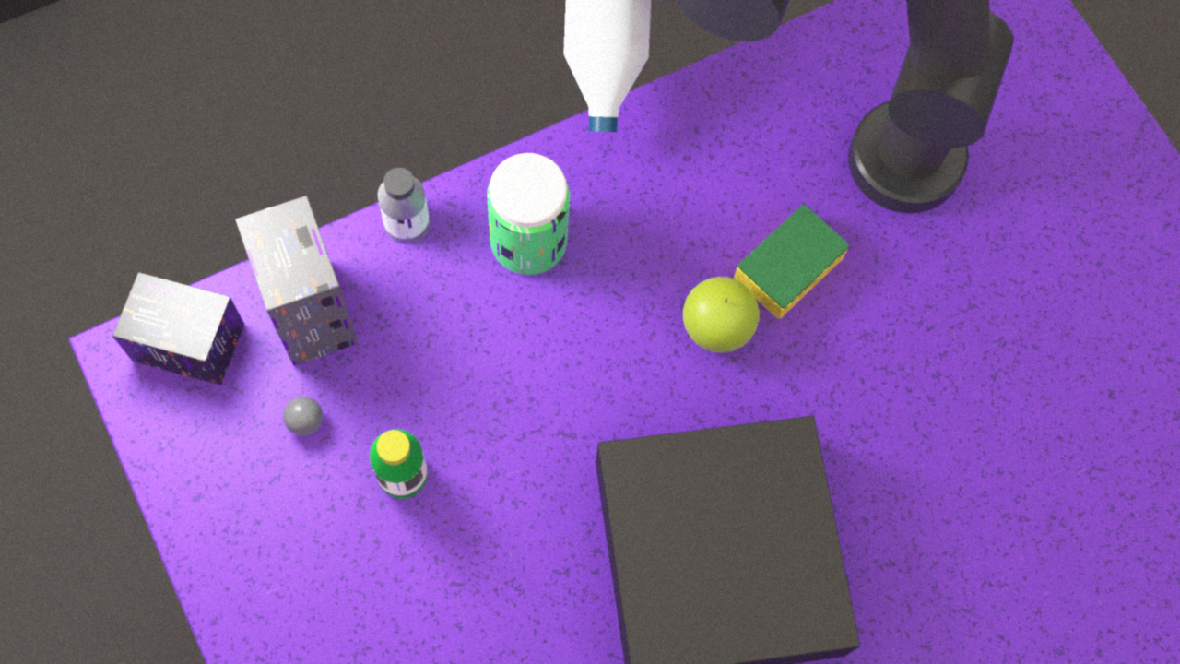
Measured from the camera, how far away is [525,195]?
141.8cm

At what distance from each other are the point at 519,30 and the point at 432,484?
1320 mm

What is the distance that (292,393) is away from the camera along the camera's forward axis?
4.852 feet

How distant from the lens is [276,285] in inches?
52.99

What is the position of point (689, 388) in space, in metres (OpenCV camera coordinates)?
(0.103, 0.059, 1.497)

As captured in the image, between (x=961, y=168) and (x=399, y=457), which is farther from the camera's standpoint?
(x=961, y=168)

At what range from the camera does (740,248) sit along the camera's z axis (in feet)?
5.097

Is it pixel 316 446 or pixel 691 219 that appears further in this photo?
pixel 691 219

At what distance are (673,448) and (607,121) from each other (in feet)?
1.165

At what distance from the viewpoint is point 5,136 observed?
2468mm

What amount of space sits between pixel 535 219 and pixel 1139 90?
1600 mm

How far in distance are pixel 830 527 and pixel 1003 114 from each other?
0.548 metres

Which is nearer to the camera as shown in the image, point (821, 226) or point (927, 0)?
point (927, 0)

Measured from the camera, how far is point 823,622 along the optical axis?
4.417ft

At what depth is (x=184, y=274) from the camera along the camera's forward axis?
7.857 ft

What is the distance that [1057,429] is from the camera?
149.8 centimetres

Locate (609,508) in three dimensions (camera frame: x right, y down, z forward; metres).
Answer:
(0.019, 0.168, 1.375)
